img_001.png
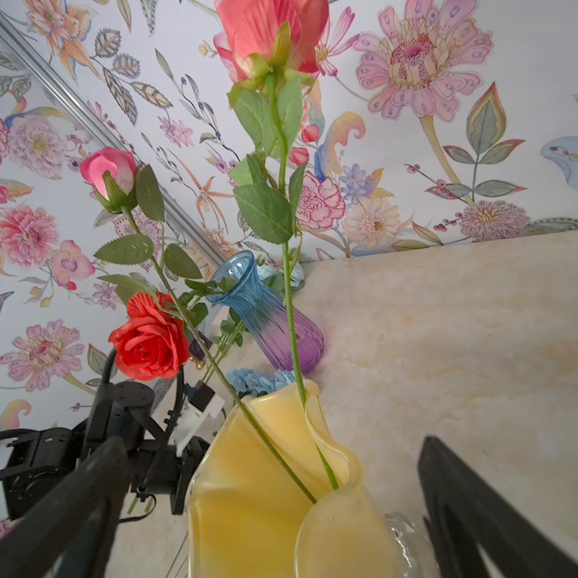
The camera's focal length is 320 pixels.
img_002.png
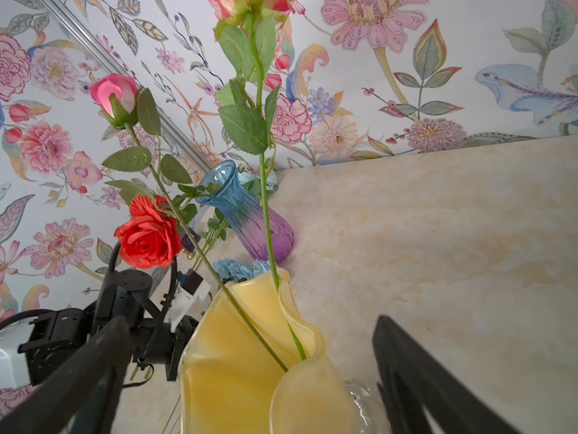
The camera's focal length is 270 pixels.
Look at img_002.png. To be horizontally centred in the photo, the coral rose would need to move right.
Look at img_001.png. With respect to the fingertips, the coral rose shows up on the left side of the frame.
